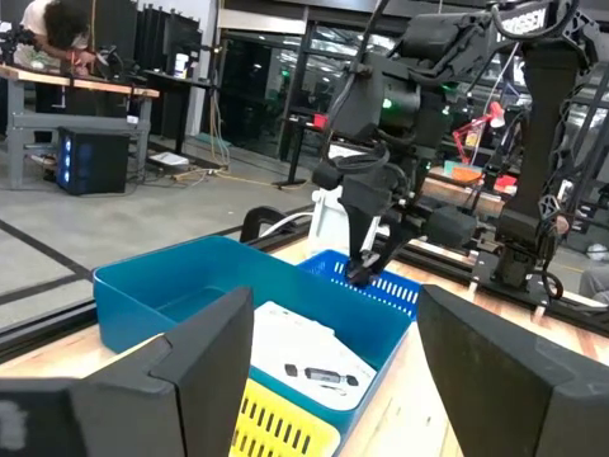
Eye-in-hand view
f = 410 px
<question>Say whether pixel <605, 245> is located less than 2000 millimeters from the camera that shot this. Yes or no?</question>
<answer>no</answer>
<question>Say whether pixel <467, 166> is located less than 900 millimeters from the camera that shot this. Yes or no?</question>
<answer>no</answer>
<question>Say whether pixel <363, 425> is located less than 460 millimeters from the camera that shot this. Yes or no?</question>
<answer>yes</answer>
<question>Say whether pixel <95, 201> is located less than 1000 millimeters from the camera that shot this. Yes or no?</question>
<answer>no</answer>
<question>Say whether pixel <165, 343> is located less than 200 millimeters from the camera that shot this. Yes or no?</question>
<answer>yes</answer>
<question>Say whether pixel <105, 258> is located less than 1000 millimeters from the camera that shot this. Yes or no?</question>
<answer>no</answer>
